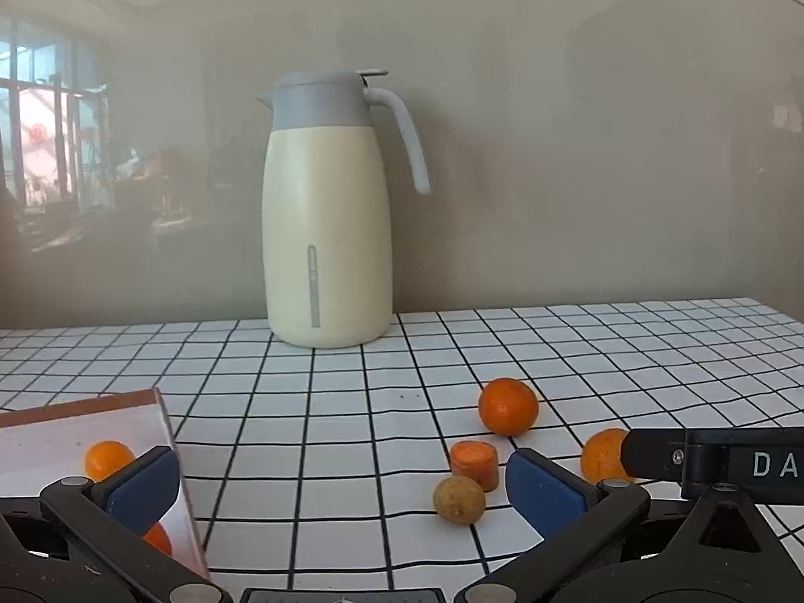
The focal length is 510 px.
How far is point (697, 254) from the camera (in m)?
0.604
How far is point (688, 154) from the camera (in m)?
0.561
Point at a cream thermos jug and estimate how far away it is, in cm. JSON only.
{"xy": [327, 221], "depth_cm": 46.0}
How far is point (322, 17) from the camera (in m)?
0.519
